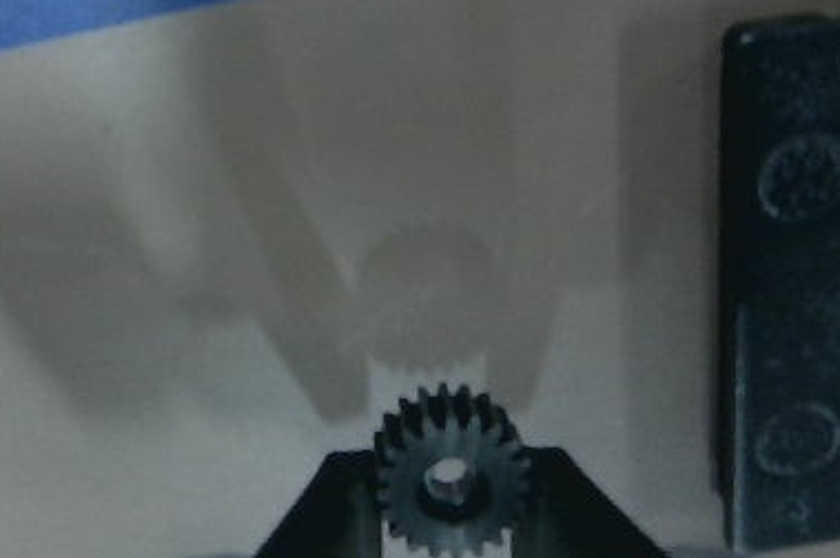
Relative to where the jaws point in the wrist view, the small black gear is 0.006 meters up.
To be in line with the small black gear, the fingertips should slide 0.003 meters left.
